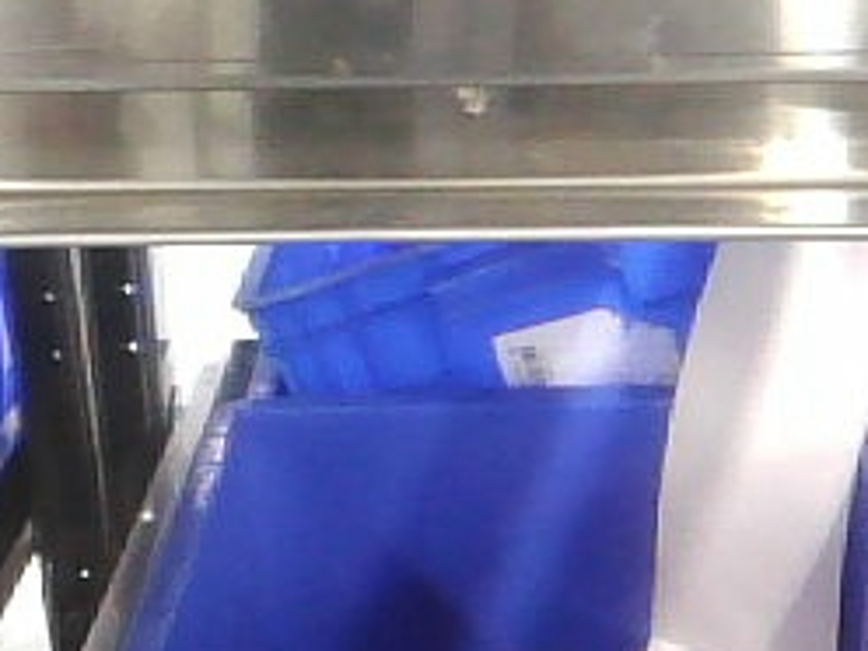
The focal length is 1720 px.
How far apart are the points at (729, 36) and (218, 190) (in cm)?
11.1
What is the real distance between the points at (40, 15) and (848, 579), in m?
0.666
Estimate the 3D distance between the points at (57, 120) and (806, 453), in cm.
60.7
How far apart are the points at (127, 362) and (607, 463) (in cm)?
49.1
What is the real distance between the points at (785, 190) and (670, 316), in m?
0.615
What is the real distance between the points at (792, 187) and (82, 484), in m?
1.052
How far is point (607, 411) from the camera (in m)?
0.931
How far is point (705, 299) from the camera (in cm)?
93.5
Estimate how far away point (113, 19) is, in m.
0.314
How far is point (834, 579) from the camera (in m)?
0.878
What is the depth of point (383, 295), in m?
0.959
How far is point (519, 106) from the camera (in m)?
0.350
